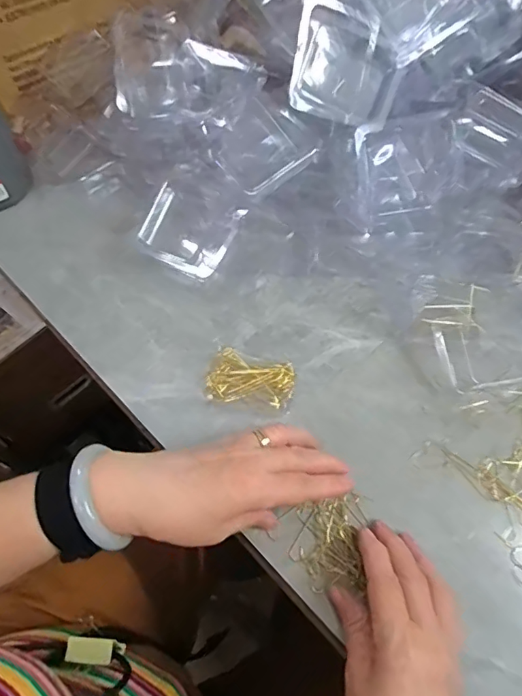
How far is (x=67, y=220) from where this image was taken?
20.06 inches

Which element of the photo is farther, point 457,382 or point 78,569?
point 78,569

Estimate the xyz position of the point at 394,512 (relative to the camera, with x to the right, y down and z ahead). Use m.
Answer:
(0.102, 0.126, 0.369)

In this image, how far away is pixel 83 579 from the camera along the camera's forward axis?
48.0 centimetres

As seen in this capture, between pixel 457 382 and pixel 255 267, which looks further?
pixel 255 267

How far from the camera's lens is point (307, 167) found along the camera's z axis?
48.9 centimetres

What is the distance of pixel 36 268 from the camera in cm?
49.0

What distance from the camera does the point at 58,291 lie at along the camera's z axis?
464mm

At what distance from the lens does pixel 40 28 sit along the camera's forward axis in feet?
1.61

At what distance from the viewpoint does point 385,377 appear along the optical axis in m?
0.43

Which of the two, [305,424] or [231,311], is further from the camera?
[231,311]

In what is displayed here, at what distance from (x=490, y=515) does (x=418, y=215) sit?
0.29 m

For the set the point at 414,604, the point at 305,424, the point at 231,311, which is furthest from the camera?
the point at 231,311

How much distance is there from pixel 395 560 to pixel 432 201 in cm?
34.0

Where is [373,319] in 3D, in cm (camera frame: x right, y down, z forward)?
(10.8, -2.7, 45.8)

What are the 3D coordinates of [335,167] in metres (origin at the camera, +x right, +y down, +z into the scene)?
(0.076, -0.183, 0.484)

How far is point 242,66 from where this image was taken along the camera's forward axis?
46.5 cm

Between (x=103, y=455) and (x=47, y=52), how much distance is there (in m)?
0.45

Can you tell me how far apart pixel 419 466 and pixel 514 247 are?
9.73 inches

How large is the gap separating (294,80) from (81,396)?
0.83 meters

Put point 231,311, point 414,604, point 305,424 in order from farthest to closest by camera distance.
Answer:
point 231,311 → point 305,424 → point 414,604

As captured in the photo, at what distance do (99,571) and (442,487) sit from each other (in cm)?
34.1

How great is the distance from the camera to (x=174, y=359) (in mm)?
431
